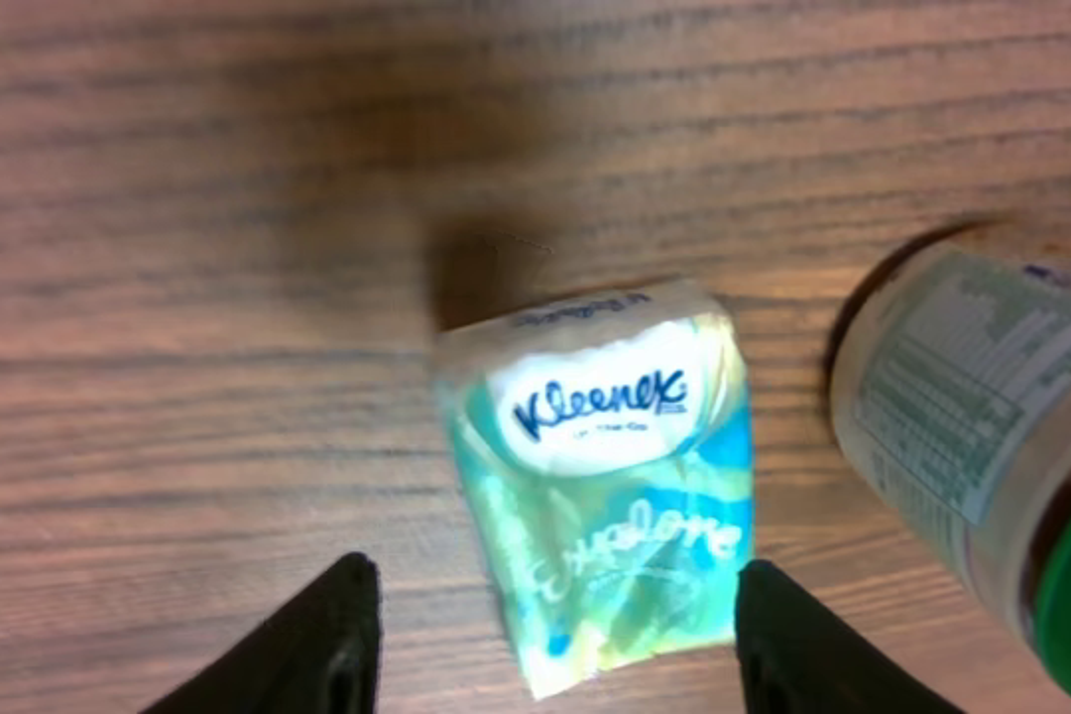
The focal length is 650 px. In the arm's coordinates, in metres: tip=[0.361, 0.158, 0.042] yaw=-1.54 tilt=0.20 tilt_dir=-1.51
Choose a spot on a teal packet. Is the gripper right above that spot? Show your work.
Teal packet: pixel (592, 387)
Going straight down, the gripper lands at: (551, 501)
Error right in the picture ≈ 0.008 m
Error up in the picture ≈ 0.022 m
Picture right, in the arm's axes = (cos(yaw), sin(yaw)) = (cos(-1.54), sin(-1.54)) = (0.031, -1.000)
Picture up, in the arm's axes = (-sin(yaw), cos(yaw)) = (1.000, 0.031)
Move = error right × picture right + error up × picture up = 0.008 × (0.031, -1.000) + 0.022 × (1.000, 0.031) = (0.022, -0.007) m
Goal = tip + move = (0.361, 0.158) + (0.022, -0.007) = (0.383, 0.151) m
Distance to move = √(0.022² + (-0.007)²) = 0.023 m
Lined up (within 0.02 m)? 0.023 ≥ 0.02, so no
